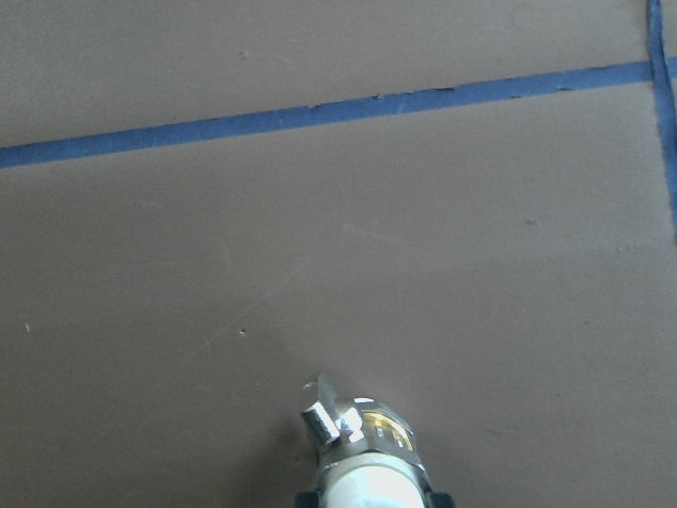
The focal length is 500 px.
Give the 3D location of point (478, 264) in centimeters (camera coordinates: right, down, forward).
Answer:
(6.6, 0.5, 23.5)

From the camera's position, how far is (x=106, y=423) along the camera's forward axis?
232 mm

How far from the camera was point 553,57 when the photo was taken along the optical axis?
23.8 centimetres

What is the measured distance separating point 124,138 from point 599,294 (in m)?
0.24

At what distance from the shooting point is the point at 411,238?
23.5cm

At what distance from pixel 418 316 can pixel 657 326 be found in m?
0.11

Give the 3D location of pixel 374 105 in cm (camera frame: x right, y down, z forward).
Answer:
(1.7, -7.1, 23.7)

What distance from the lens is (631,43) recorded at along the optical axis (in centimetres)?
23.9

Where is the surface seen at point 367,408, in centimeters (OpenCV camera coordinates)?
(1.4, 7.1, 22.8)

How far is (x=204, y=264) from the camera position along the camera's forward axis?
0.23m

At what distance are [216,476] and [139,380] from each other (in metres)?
0.06

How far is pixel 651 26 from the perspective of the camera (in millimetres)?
238

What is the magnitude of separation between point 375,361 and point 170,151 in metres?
0.14

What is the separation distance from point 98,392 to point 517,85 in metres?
0.24

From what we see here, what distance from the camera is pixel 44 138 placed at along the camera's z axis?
23.7 centimetres

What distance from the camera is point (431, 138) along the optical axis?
237 mm

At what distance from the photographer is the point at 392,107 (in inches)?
9.35

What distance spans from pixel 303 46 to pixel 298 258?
0.10m
